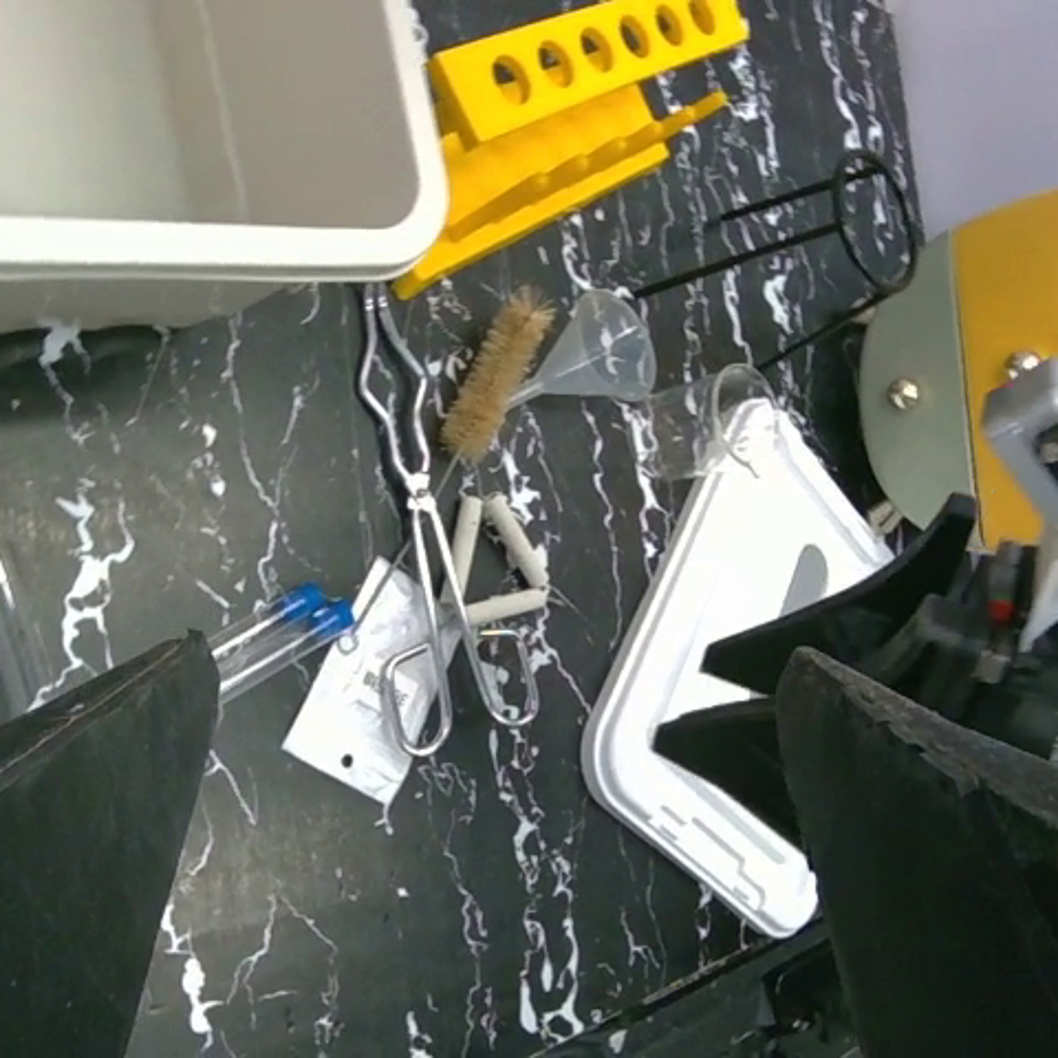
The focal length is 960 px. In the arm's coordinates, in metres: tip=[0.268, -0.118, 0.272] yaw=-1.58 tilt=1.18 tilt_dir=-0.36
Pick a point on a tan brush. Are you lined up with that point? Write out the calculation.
Tan brush: at (490, 375)
Spot straight below the gripper: (42, 680)
Gap right in the picture ≈ 0.190 m
Gap up in the picture ≈ 0.152 m
Picture right, in the arm's axes = (cos(yaw), sin(yaw)) = (cos(-1.58), sin(-1.58)) = (-0.009, -1.000)
Picture up, in the arm's axes = (-sin(yaw), cos(yaw)) = (1.000, -0.009)
Move = gap right × picture right + gap up × picture up = 0.190 × (-0.009, -1.000) + 0.152 × (1.000, -0.009) = (0.150, -0.191) m
New position = tip + move = (0.268, -0.118) + (0.150, -0.191) = (0.418, -0.309) m
Length of the move = √(0.150² + (-0.191)²) = 0.243 m
Lined up (within 0.02 m)? 0.243 ≥ 0.02, so no
